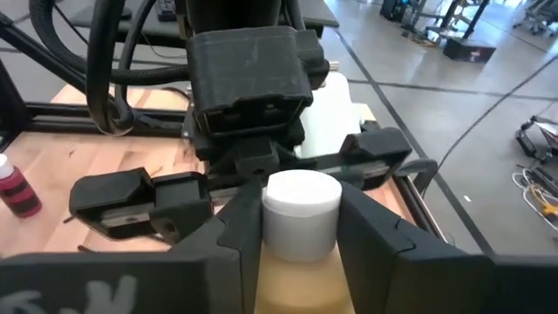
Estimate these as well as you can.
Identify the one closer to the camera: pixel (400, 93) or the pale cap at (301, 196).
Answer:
pale cap at (301, 196)
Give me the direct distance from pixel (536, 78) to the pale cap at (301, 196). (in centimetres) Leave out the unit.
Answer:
479.2
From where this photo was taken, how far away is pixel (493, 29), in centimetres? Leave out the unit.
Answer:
480.6
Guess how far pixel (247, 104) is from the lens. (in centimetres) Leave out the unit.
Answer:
11.7
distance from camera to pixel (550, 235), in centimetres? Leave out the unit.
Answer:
168.1
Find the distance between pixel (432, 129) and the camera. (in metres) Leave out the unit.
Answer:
2.400
